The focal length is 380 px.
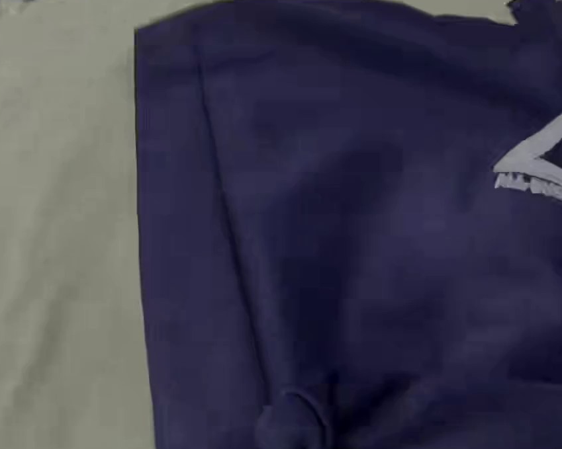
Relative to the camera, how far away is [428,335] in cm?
14.7

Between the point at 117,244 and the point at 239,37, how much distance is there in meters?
0.172

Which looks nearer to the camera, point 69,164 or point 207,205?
point 207,205

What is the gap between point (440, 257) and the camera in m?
0.162

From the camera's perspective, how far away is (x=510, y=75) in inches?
9.12

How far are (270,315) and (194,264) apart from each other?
44 millimetres

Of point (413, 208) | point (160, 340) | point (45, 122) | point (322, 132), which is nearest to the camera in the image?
point (160, 340)

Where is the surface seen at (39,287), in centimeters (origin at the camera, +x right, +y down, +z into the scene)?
(-12.5, 2.7, 16.8)

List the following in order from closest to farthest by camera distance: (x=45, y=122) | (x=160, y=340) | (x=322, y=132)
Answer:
(x=160, y=340) < (x=322, y=132) < (x=45, y=122)

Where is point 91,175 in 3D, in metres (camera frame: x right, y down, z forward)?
(-0.115, -0.034, 0.213)

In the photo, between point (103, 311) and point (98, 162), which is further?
point (98, 162)

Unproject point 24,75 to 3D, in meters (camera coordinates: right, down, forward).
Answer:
(-0.254, -0.162, 0.310)

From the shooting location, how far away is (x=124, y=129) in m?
0.235

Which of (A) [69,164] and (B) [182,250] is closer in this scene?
(B) [182,250]

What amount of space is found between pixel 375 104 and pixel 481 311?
0.432 feet

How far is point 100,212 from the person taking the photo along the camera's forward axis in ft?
0.639

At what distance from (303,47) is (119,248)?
0.574 ft

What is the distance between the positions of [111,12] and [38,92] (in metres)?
0.169

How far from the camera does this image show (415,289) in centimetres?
15.6

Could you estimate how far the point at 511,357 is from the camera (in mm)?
140

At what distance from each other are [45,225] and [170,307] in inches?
3.99

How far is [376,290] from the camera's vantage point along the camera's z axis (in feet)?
0.511

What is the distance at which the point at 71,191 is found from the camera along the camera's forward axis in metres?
0.206
